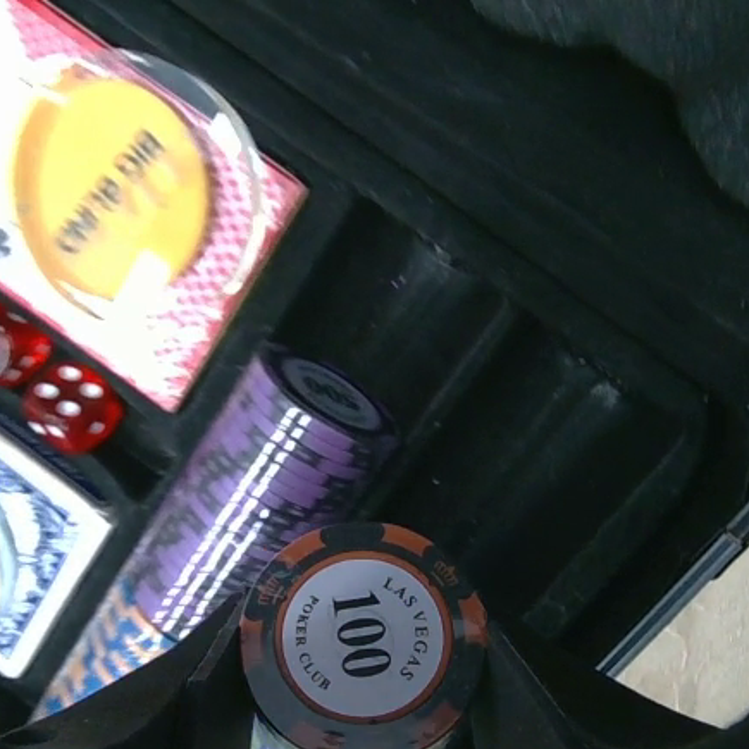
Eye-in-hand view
depth reading for the case: 14.8cm
depth of the red dice at (71, 403): 19.4cm
the red dice at (71, 403) aperture needed: 2.3cm
